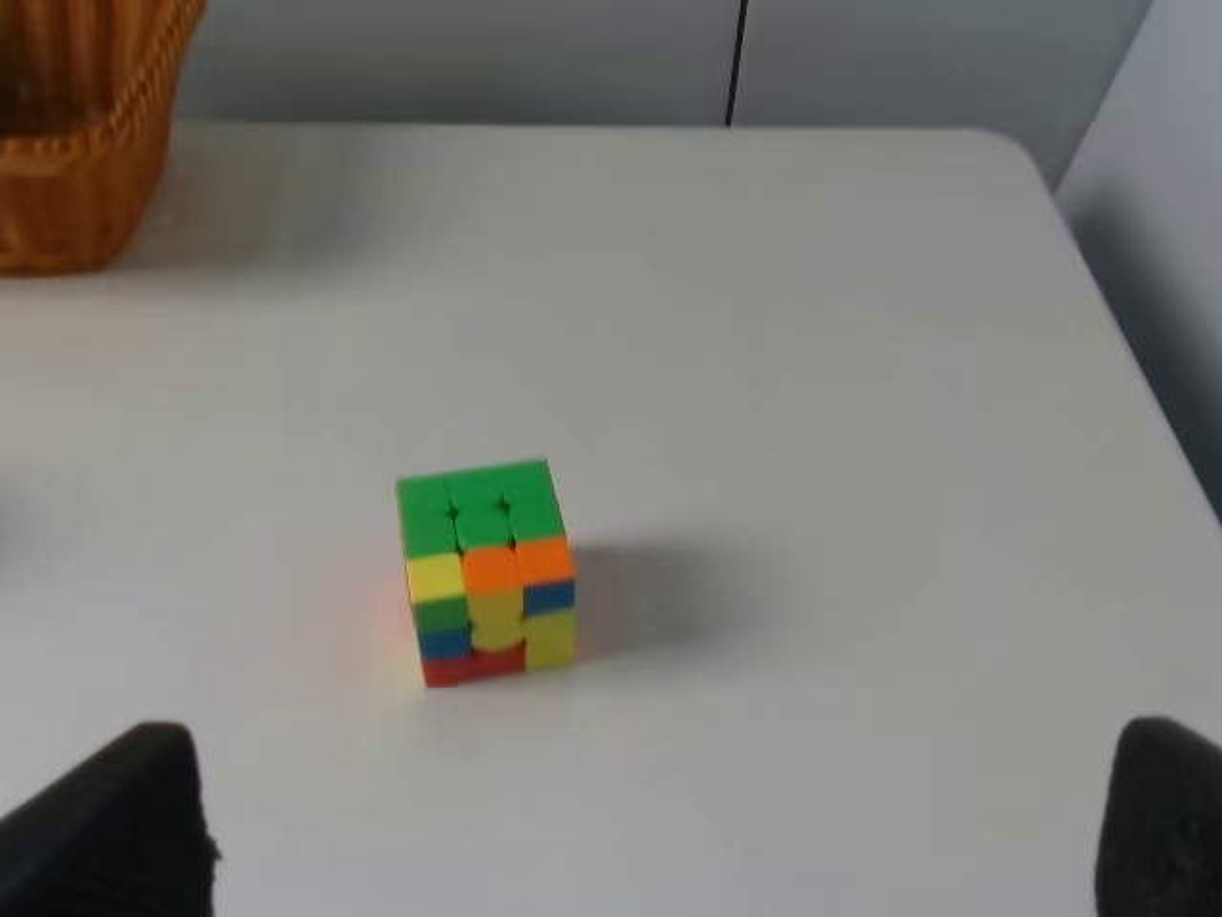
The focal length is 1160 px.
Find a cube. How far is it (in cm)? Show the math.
Pixel: (489, 568)
Endpoints: (475, 468), (504, 674)
Size in pixels = √((504 - 475)² + (674 - 468)²) = 208 px
Physical size ≈ 7.5 cm
Depth = focal length × physical size / size in pixels = 1160 × 7.5 / 208 = 41.8 cm
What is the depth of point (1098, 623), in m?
0.461
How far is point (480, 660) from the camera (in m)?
0.408
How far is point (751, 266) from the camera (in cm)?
59.2
